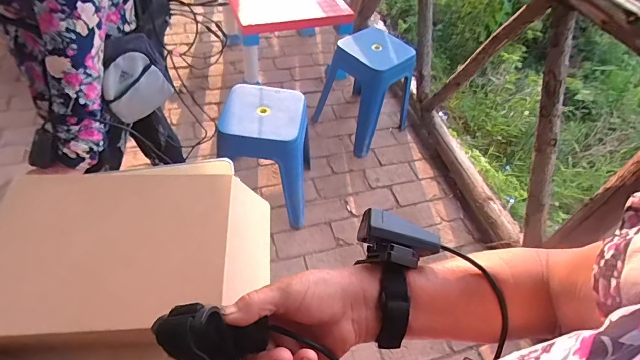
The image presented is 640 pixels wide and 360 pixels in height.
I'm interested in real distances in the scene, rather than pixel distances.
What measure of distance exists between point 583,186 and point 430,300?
2435 mm

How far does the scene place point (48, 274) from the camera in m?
0.536

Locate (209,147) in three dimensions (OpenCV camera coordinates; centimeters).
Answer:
(-53.7, -15.5, 180.3)

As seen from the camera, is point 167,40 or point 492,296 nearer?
point 492,296

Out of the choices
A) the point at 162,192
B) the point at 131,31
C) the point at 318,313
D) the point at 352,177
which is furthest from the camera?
the point at 352,177

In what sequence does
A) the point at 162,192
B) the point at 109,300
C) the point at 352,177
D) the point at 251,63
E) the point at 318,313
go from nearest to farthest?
1. the point at 318,313
2. the point at 109,300
3. the point at 162,192
4. the point at 352,177
5. the point at 251,63

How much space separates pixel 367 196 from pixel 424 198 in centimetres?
27.6

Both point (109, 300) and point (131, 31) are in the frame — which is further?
point (131, 31)

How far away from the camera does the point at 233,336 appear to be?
276 millimetres

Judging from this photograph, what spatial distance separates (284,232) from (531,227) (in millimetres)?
953

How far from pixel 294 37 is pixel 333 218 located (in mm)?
1342

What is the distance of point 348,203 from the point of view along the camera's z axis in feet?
5.586

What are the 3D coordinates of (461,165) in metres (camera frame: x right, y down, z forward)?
(0.686, -0.072, 1.802)

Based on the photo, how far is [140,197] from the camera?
24.31 inches

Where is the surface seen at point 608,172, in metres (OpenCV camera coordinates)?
(1.785, -0.045, 2.301)

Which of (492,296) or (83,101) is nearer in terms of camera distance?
(492,296)

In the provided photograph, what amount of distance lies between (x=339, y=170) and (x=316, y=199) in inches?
9.17

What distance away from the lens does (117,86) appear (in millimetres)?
892

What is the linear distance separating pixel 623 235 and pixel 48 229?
70.7 cm

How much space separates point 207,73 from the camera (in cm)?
215.4

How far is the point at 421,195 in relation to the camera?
1.782 m

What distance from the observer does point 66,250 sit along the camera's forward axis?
0.557m

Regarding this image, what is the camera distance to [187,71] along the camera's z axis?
6.914 ft
